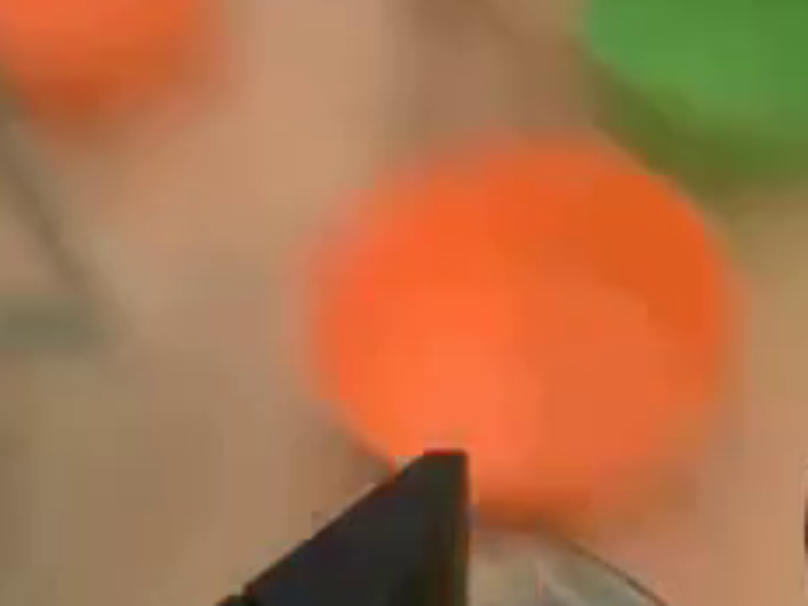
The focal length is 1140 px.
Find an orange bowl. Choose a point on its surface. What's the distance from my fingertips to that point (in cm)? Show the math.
Where the fingertips would meet: at (648, 510), depth ≈ 11.0 cm
Orange bowl: at (526, 327), depth ≈ 35.2 cm
Forward = object depth - fingertip depth = 35.2 - 11.0 = 24.2 cm
Right of the fingertips ≈ -1.5 cm
Down from the fingertips ≈ -1.4 cm
Total distance = sqrt(forward^2 + right^2 + down^2) = sqrt(24.2^2 + (-1.5)^2 + (-1.4)^2) = 24.3 cm
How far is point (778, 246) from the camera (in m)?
0.37
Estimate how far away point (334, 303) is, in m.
0.33
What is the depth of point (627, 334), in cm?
34.8
